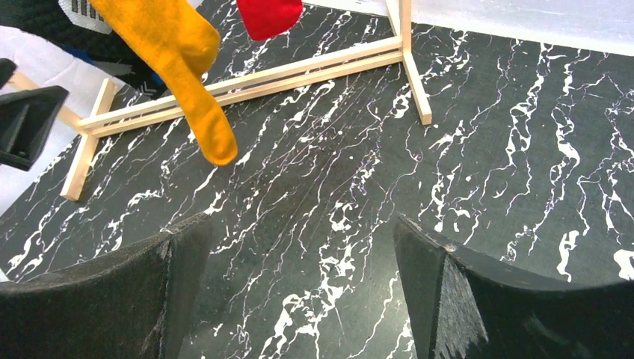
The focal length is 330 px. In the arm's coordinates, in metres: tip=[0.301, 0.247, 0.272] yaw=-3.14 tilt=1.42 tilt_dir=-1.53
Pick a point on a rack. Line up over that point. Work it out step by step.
Rack: pixel (377, 54)
Spot straight below the gripper: (369, 312)
Offset right in the picture ≈ 0.053 m
Offset up in the picture ≈ 0.382 m
Picture right, in the arm's axes = (cos(yaw), sin(yaw)) = (cos(-3.14), sin(-3.14)) = (-1.000, -0.002)
Picture up, in the arm's axes = (-sin(yaw), cos(yaw)) = (0.002, -1.000)
Move = offset right · picture right + offset up · picture up = 0.053 · (-1.000, -0.002) + 0.382 · (0.002, -1.000) = (-0.052, -0.382) m
Target = tip + move = (0.301, 0.247) + (-0.052, -0.382) = (0.249, -0.135) m
Distance to move = √((-0.052)² + (-0.382)²) = 0.386 m
Lined up to begin with (within 0.02 m)? 0.386 ≥ 0.02, so no
